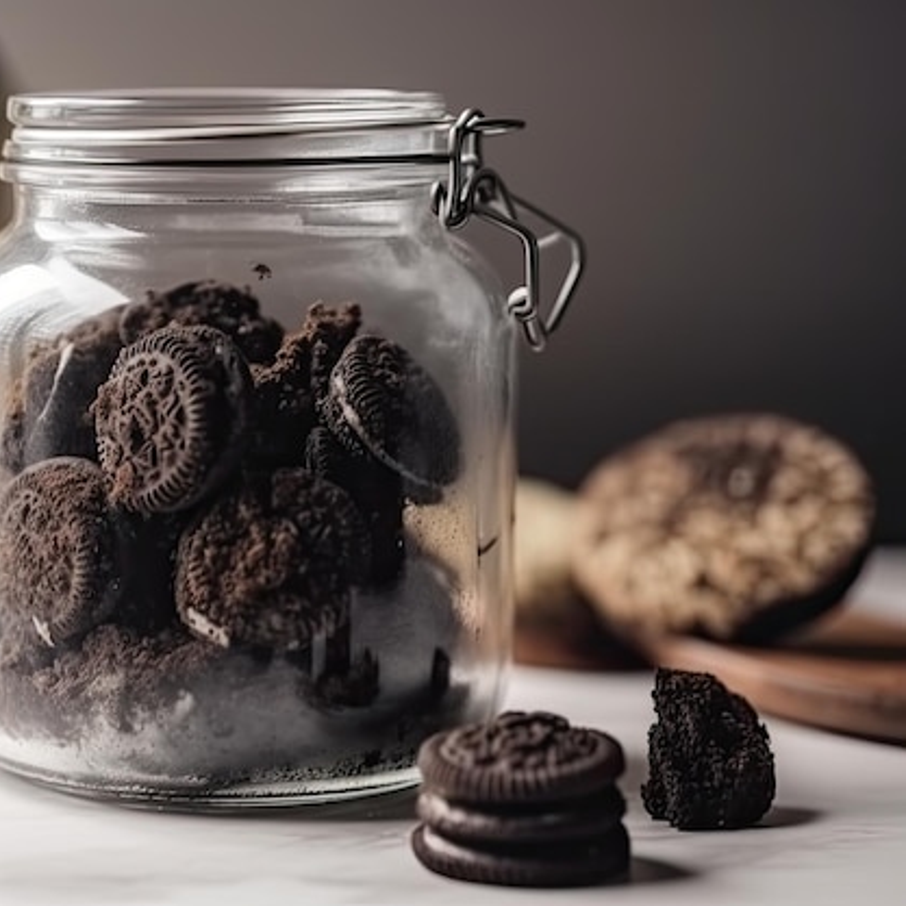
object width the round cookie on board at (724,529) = 86 millimeters.
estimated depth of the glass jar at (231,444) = 746 millimeters.
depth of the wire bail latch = 824 millimeters.
